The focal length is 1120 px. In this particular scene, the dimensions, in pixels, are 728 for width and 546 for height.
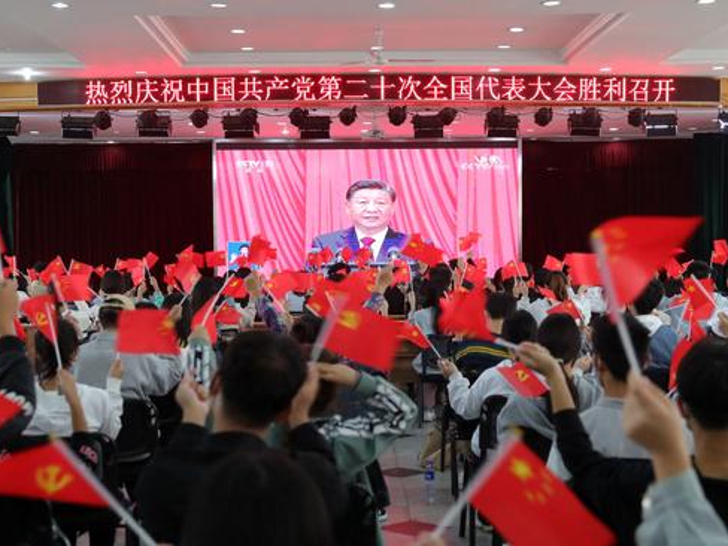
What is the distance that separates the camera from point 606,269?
5.00 feet

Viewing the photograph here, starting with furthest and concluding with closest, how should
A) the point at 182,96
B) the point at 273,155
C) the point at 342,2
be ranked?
the point at 273,155 > the point at 182,96 > the point at 342,2

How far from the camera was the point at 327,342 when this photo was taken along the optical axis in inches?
115

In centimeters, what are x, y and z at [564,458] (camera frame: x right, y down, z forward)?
(37, 34, 205)

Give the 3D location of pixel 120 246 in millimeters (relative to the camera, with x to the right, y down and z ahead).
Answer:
(-3597, -385, 16534)

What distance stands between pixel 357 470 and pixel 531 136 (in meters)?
13.3

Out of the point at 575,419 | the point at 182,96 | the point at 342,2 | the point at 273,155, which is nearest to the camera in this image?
the point at 575,419

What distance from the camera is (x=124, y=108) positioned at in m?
11.0

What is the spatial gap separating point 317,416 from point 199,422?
0.54 meters

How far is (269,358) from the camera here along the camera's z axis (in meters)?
1.97

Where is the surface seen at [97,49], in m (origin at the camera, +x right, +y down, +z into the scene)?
(-2.28, -1.91, 9.59)

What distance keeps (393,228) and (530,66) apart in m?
4.18

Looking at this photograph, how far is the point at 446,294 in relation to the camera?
7.24 m

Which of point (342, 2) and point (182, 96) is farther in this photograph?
point (182, 96)

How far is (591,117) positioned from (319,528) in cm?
1043

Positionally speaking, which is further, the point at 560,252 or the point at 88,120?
the point at 560,252

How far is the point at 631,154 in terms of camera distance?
1609 centimetres

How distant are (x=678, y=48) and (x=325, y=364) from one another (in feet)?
26.5

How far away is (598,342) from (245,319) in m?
4.26

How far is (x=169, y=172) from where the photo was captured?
1635 centimetres

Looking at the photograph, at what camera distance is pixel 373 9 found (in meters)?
8.21

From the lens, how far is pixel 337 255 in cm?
1411

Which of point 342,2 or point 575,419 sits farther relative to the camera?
point 342,2
